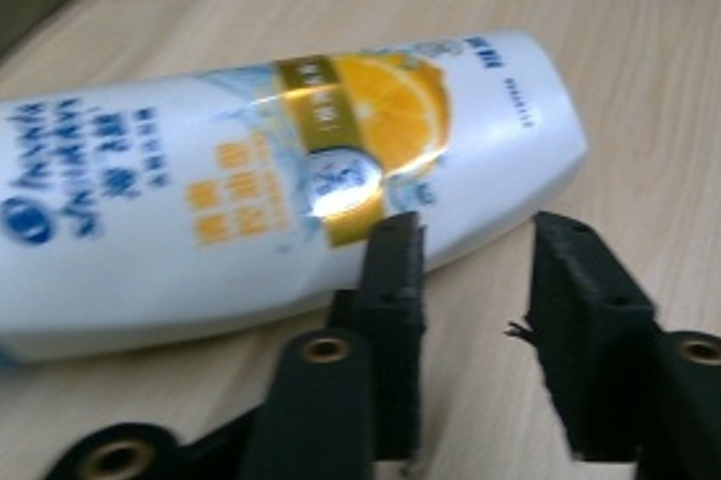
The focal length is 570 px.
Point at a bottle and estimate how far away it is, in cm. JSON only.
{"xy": [126, 215], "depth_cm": 10.8}
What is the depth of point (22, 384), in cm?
12.0
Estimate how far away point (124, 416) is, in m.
0.120
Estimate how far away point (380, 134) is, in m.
0.127
